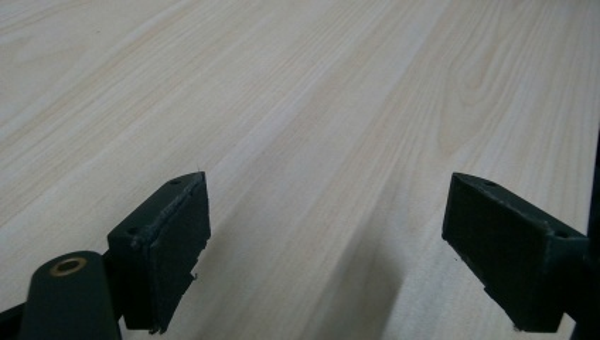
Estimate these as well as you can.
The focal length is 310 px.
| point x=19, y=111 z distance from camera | 124 millimetres |
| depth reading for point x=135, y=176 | 118 millimetres |
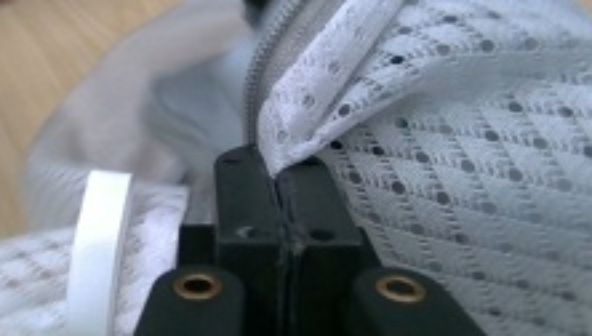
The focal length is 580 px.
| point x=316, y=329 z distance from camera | 78 millimetres |
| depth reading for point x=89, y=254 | 106 millimetres |
